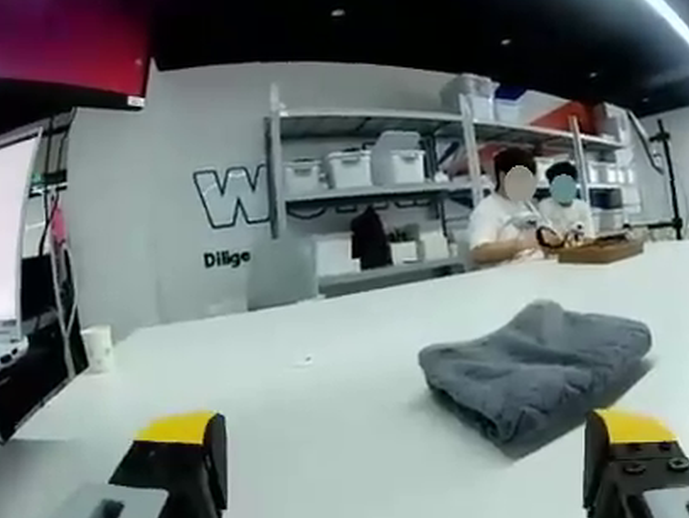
In camera coordinates, pixel column 484, row 191 has a depth of 9.4 feet.
Pixel column 263, row 287 is at a depth of 6.9 feet.
From where the picture was taken, pixel column 565, row 120 is about 12.7 feet away.
